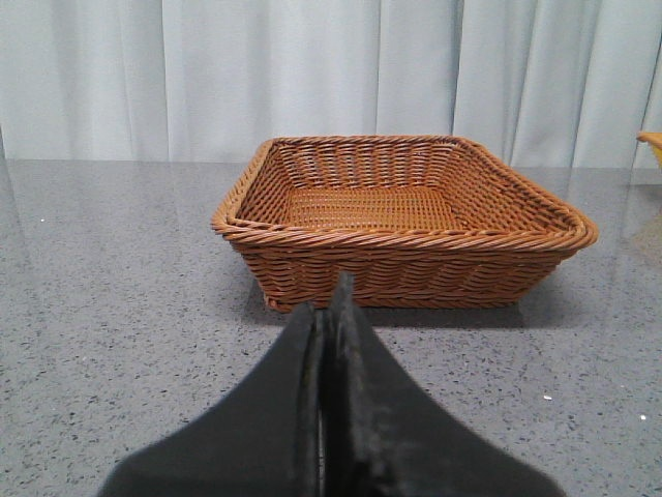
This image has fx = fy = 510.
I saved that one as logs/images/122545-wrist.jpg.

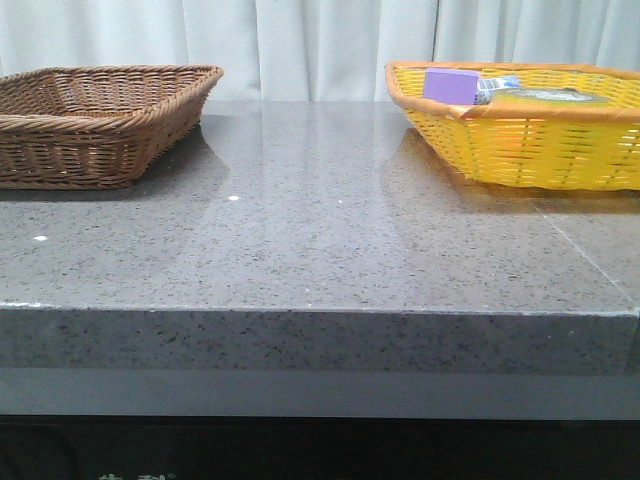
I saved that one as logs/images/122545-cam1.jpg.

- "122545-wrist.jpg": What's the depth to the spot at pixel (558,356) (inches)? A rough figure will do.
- roughly 12 inches
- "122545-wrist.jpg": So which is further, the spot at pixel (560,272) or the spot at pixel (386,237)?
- the spot at pixel (560,272)
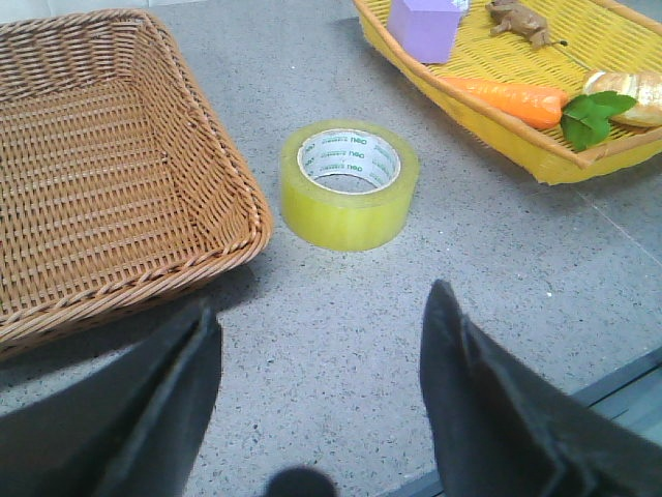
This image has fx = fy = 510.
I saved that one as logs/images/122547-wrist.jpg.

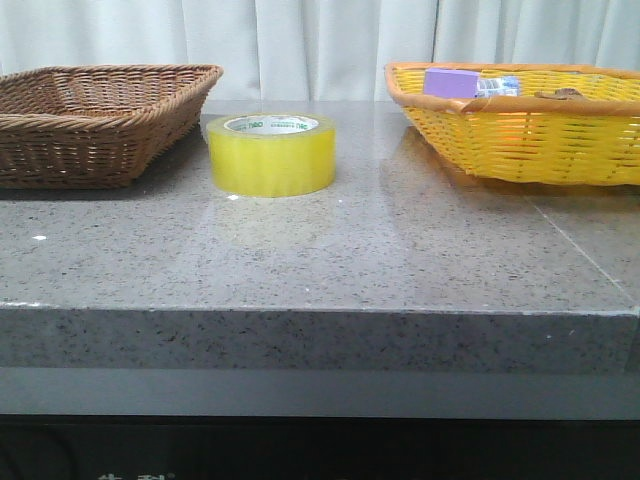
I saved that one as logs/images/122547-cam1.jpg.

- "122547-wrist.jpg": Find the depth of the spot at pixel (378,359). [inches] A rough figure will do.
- roughly 13 inches
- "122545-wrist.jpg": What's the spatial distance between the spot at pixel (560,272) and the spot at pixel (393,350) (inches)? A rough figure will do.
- roughly 7 inches
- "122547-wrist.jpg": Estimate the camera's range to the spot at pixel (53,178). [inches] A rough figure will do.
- roughly 16 inches
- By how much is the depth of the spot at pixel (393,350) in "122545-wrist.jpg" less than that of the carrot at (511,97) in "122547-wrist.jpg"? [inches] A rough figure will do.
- 7 inches
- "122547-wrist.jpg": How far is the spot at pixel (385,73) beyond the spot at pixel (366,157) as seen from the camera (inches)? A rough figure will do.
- roughly 6 inches
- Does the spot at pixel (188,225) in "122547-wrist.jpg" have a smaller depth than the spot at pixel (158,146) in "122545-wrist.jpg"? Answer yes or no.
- yes
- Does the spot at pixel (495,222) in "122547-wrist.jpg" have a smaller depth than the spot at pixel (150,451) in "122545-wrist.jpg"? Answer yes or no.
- no
